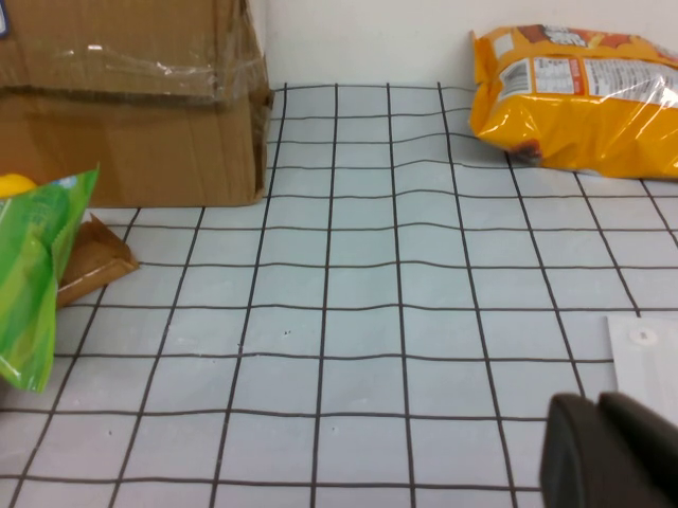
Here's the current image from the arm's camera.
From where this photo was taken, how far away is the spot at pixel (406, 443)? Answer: 347 mm
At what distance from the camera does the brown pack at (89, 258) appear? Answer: 430 mm
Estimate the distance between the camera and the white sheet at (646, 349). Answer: 398 mm
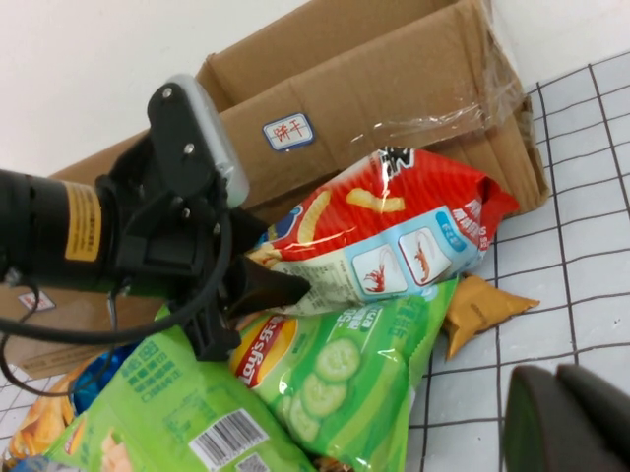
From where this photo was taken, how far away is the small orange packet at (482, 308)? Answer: 419 mm
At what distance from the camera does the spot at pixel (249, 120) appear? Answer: 453 mm
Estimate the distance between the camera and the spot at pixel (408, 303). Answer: 381 mm
